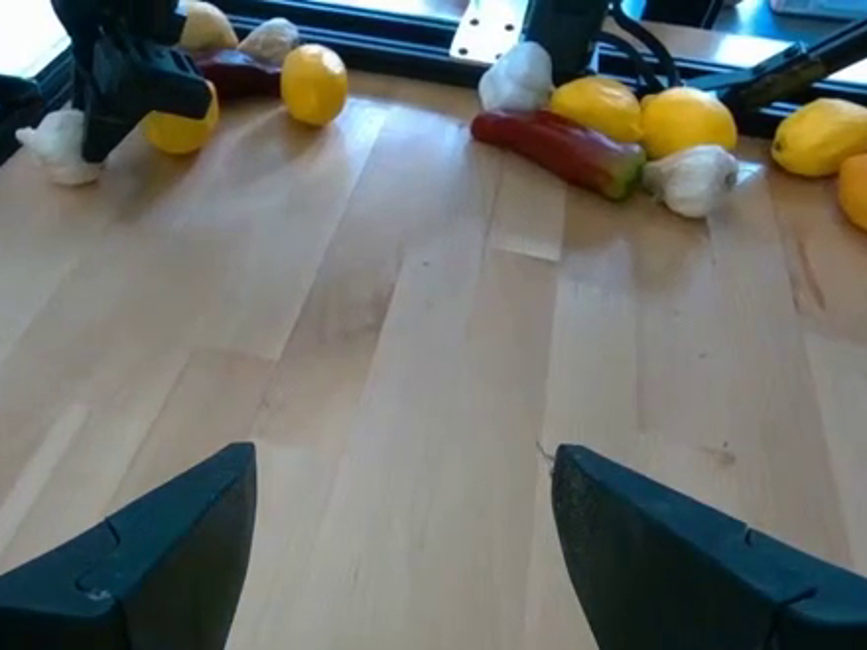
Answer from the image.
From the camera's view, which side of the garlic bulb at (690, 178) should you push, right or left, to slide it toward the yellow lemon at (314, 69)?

Right.

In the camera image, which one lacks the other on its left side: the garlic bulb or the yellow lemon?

The yellow lemon.

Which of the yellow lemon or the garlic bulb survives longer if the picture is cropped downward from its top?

The garlic bulb.

